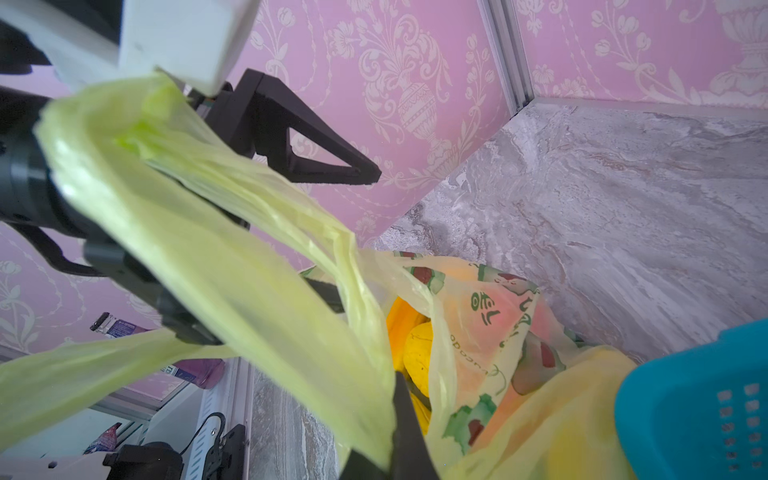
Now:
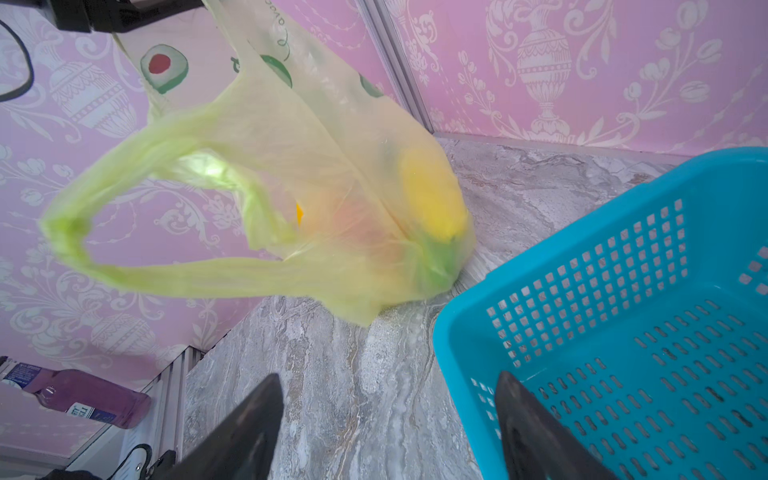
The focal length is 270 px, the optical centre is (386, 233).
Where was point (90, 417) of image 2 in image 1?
[175, 375]
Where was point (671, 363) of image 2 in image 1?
out of view
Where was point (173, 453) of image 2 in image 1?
[243, 427]
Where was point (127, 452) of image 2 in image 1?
[204, 417]
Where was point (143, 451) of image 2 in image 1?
[218, 419]
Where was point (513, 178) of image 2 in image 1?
[679, 160]
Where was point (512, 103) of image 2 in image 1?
[682, 50]
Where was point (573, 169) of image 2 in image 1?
out of view
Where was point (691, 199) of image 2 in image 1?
out of view
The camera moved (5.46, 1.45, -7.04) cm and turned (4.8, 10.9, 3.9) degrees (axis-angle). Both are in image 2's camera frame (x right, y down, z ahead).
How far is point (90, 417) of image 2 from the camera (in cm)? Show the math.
Match in image 1: (175, 375)
Lens distortion: small, but non-square pixels can throw off triangulation
Depth by eye ≈ 44.9 cm
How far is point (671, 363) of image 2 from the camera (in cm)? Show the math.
Match in image 1: out of view, so can't triangulate
Depth by eye ≈ 21.3 cm
